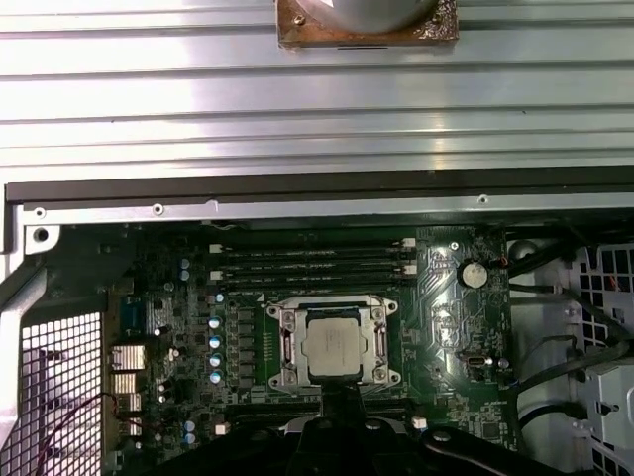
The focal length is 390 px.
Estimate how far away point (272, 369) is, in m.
0.306
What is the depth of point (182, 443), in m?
0.300
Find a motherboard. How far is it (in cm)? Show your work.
Location: (241, 319)
Opposite edges: (113, 346), (509, 330)
Apparent size = √((509 - 113)² + (346 - 330)²) = 396 px
Actual size ≈ 30.2 cm
Depth = focal length × actual size / apparent size = 390 × 30.2 / 396 = 29.7 cm
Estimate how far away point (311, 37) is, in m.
0.335
